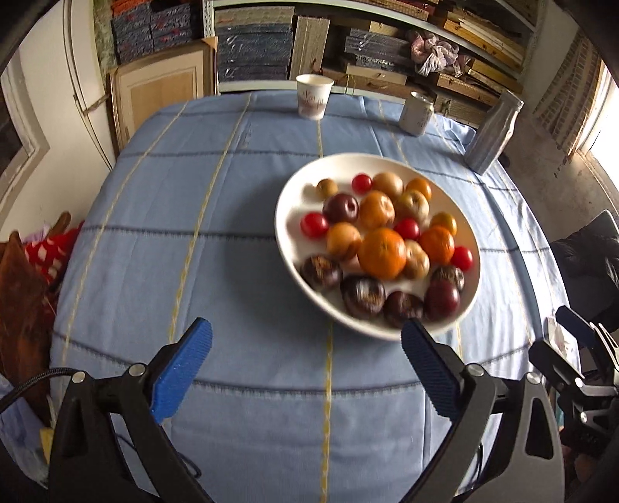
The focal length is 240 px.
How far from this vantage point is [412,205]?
0.262 meters

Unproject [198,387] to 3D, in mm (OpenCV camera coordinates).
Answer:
(-100, 124, 181)

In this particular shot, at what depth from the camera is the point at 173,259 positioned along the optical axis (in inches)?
9.58

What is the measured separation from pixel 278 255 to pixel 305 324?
82 mm

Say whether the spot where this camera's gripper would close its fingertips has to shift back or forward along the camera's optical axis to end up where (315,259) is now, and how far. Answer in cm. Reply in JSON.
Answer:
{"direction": "forward", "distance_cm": 8.2}

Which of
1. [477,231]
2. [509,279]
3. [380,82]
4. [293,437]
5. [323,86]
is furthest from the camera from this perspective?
[380,82]

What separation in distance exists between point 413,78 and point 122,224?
4.993 feet

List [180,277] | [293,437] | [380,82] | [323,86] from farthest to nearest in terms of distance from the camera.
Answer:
1. [380,82]
2. [323,86]
3. [180,277]
4. [293,437]

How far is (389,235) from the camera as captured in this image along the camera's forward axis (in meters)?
0.207

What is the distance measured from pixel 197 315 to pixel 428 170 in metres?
0.426

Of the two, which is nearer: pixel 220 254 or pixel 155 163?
pixel 220 254

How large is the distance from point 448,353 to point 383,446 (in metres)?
0.170

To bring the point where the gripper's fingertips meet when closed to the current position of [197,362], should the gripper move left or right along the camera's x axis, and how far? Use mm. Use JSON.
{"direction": "left", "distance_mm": 48}

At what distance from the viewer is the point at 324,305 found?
19.4cm

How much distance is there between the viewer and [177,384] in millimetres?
71

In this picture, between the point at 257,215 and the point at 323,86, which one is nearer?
the point at 257,215

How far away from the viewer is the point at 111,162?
101.3cm

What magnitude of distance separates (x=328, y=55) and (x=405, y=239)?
1.375 metres

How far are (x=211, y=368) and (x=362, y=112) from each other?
0.561m

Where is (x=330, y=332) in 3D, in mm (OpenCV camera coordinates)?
(23, 75, 222)

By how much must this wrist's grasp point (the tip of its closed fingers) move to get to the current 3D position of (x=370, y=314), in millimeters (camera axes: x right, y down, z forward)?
(58, 19, 73)

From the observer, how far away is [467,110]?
1.001 metres

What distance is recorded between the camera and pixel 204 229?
0.268 m

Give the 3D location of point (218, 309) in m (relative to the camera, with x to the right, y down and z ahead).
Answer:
(-0.088, 0.054, 0.223)

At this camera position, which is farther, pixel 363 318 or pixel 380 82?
pixel 380 82

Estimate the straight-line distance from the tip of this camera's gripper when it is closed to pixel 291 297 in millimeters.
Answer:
108

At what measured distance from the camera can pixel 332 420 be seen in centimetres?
17.8
